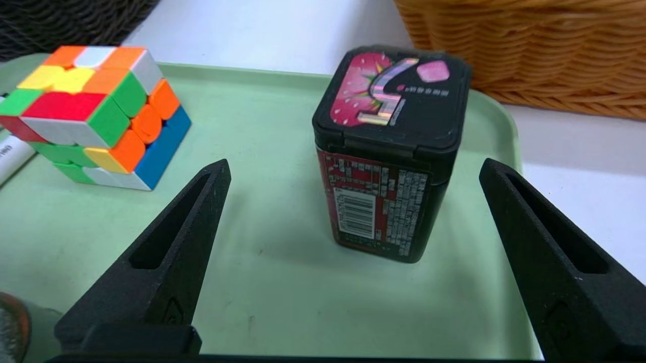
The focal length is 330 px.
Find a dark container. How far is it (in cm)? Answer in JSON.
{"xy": [391, 152], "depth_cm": 9.5}
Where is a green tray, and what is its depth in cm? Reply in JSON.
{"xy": [262, 282], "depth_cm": 15.6}
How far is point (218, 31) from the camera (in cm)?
30.9
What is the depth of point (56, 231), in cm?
18.4
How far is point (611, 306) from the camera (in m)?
0.069
